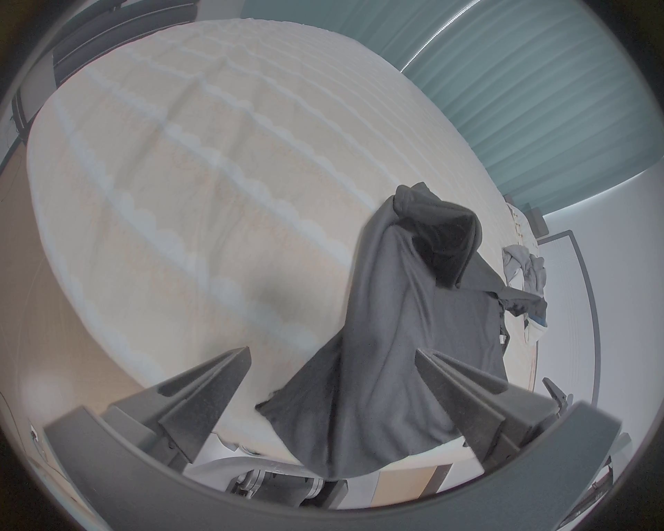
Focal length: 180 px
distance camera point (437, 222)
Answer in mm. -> 150 mm
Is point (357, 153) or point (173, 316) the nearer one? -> Point (173, 316)
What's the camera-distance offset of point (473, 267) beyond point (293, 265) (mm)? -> 147 mm
